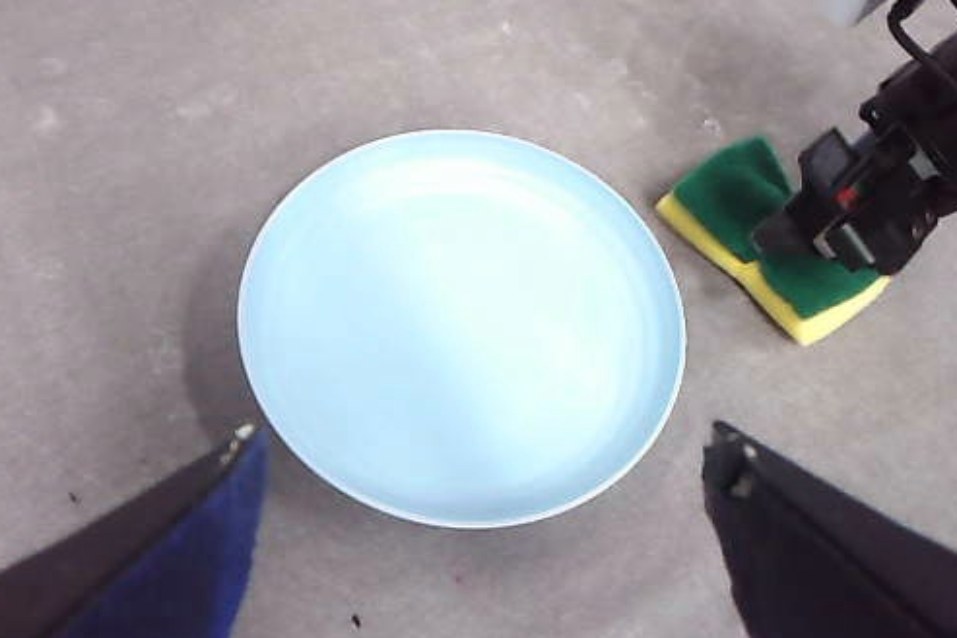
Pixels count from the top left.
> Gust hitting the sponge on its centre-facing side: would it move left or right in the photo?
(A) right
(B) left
(A)
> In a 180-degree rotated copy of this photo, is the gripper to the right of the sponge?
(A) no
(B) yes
(B)
